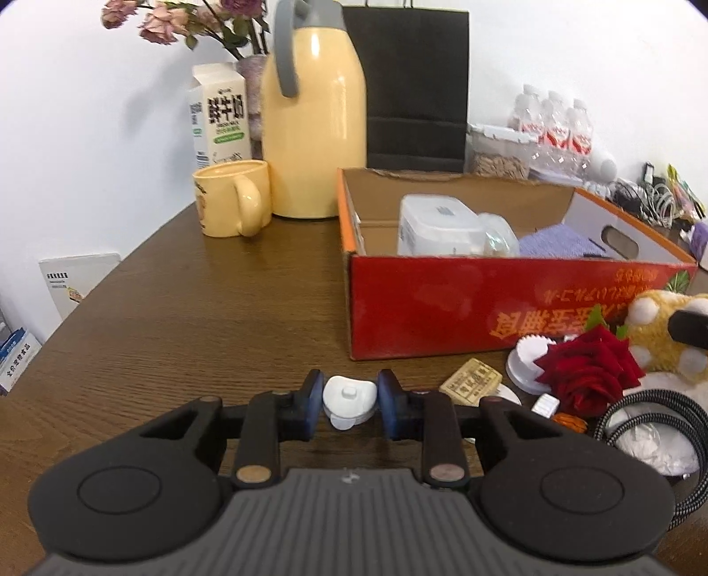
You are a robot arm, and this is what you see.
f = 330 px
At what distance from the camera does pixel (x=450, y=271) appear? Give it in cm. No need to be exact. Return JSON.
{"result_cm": 16}
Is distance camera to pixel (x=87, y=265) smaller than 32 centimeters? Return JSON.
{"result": false}
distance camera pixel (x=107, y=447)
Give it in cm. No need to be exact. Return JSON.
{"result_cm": 6}
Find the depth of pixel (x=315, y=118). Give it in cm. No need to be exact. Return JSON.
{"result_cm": 35}
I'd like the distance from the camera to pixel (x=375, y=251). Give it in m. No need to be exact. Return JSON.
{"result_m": 0.33}
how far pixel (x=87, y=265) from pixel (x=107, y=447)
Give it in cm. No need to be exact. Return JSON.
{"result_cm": 100}
